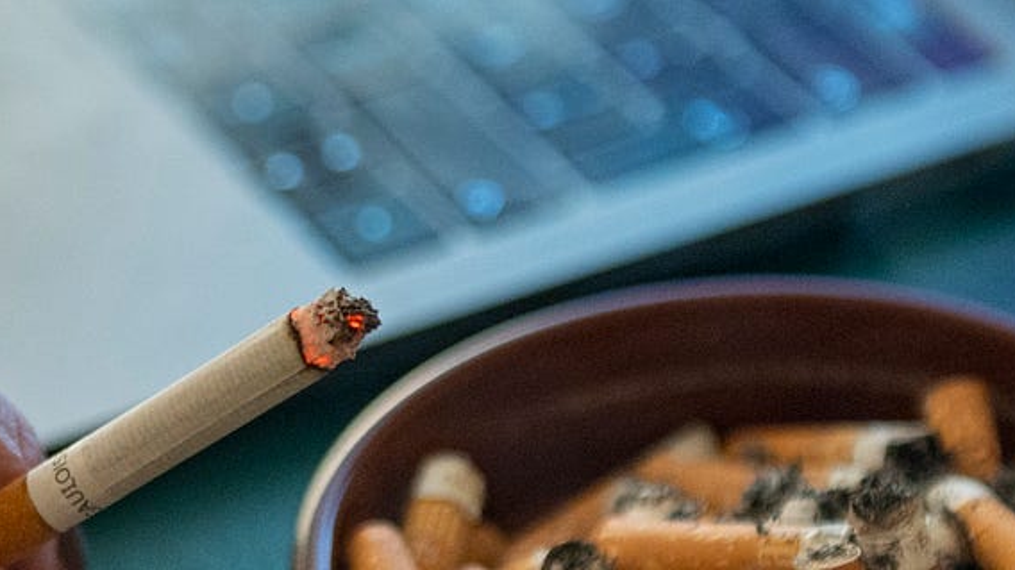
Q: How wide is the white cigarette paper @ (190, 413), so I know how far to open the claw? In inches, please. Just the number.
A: 0.3
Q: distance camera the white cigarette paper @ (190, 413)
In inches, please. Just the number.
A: 15.4
